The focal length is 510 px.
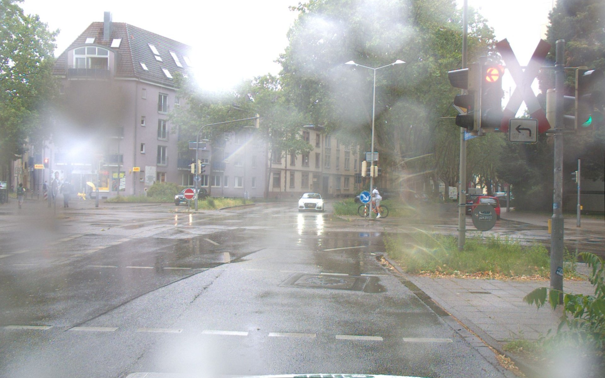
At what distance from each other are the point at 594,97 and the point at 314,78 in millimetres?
32556

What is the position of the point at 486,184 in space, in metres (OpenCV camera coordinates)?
(2.54, -0.03, 7.18)

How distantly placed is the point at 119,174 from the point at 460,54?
1657 inches

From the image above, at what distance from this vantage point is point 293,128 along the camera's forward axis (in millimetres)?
64665

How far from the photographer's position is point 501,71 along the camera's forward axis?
7.00 meters

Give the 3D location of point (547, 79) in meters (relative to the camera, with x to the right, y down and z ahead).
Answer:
(16.39, -6.91, 34.69)

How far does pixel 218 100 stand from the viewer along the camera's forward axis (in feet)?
174

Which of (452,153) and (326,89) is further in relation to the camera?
(326,89)

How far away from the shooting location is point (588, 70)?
6.80m

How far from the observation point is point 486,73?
6998 mm

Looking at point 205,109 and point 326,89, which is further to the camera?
point 205,109

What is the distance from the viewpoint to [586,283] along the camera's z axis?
8721 millimetres

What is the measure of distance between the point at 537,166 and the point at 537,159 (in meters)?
0.82

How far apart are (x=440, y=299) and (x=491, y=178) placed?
1780mm

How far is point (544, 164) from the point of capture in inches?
1600

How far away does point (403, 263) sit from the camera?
10.1m

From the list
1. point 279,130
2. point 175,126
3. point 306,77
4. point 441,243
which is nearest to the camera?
point 441,243

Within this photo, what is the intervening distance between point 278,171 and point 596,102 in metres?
69.2

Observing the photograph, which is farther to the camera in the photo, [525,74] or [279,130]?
[279,130]

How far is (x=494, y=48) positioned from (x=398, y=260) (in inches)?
192

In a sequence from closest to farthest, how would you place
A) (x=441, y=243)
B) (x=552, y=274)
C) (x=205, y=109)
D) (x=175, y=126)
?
(x=552, y=274) < (x=441, y=243) < (x=205, y=109) < (x=175, y=126)

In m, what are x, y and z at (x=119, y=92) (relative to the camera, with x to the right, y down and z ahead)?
(-19.59, -9.31, 52.99)

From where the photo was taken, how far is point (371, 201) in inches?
1172
